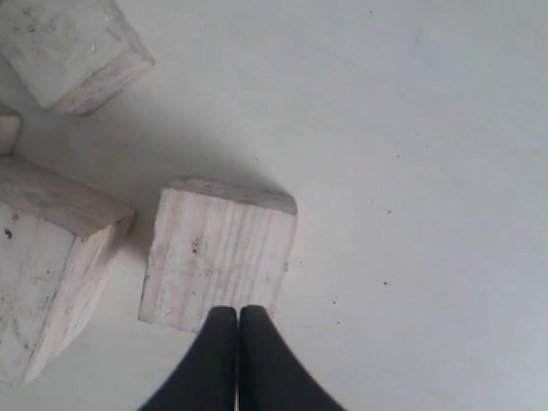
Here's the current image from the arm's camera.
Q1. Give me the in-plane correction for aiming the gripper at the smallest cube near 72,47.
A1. left by 5.6 cm; up by 6.6 cm

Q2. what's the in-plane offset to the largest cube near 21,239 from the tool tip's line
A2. left by 7.1 cm; up by 0.6 cm

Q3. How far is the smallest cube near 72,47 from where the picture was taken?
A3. 17.1 cm

